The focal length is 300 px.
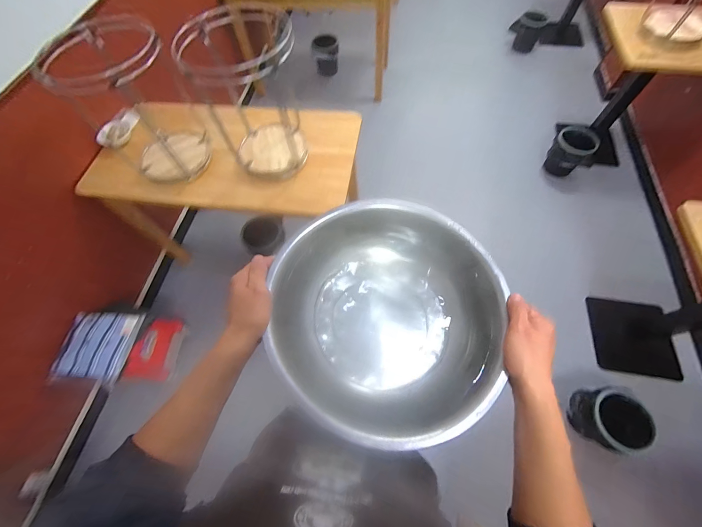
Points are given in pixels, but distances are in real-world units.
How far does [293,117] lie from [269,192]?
33.1 cm

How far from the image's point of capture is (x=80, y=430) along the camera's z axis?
1382mm

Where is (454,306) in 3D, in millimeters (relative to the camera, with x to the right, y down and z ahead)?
(182, 75, 525)

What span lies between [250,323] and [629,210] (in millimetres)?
2447

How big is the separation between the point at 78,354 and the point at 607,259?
2.873 m

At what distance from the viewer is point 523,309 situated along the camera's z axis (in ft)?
1.433

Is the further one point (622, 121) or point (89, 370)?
point (622, 121)

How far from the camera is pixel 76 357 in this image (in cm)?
121.3

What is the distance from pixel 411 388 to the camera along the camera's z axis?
48.3cm

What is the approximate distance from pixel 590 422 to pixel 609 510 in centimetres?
29.6

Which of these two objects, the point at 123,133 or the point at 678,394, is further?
the point at 678,394

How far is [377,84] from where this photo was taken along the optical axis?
238.8 cm

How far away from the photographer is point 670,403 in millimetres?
1502

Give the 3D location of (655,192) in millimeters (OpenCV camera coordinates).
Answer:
(1962, -460, 1918)

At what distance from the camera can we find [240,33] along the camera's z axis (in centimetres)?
205.8

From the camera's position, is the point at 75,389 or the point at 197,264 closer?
the point at 75,389

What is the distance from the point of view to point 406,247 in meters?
0.549

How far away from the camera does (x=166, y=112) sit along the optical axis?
1.328m

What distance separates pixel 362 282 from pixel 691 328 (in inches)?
77.61

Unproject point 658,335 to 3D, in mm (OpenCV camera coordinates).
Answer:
(1650, 387, 1594)

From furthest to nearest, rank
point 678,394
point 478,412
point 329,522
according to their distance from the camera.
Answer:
point 678,394
point 478,412
point 329,522

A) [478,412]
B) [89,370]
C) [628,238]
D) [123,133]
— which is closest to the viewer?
[478,412]

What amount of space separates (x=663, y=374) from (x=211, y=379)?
2.193m
